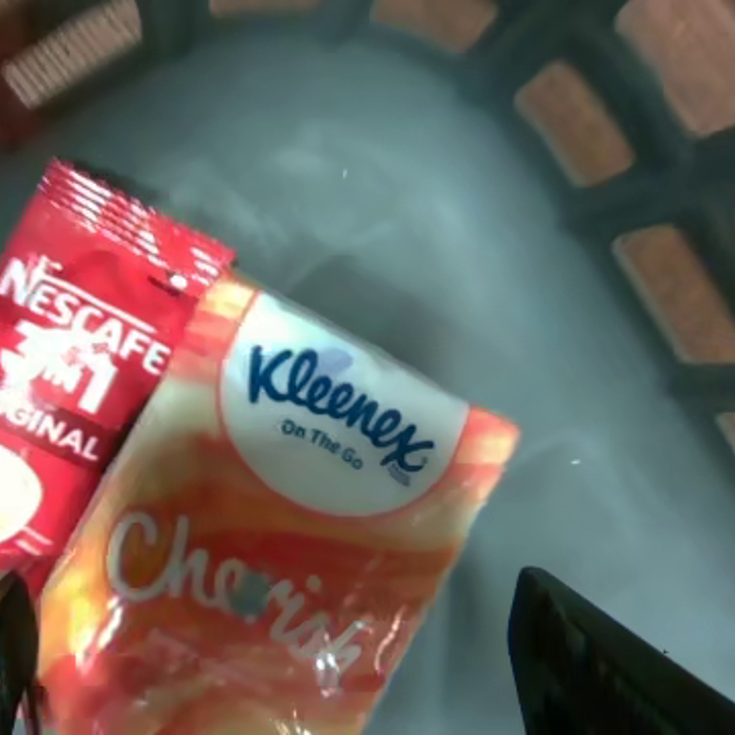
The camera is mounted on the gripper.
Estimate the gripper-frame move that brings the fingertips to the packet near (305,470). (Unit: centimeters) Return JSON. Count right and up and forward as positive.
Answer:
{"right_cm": 0.5, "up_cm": 2.0, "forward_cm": 0.5}
